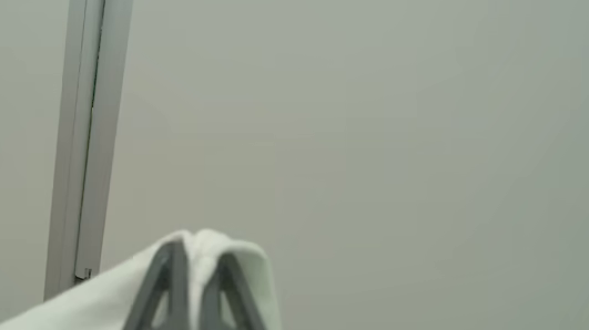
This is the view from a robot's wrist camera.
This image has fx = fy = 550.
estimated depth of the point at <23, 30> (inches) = 23.1
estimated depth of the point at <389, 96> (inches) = 25.3
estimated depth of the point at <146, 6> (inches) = 23.6
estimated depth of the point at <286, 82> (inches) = 24.7
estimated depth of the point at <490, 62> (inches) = 25.6
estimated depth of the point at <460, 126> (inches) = 25.9
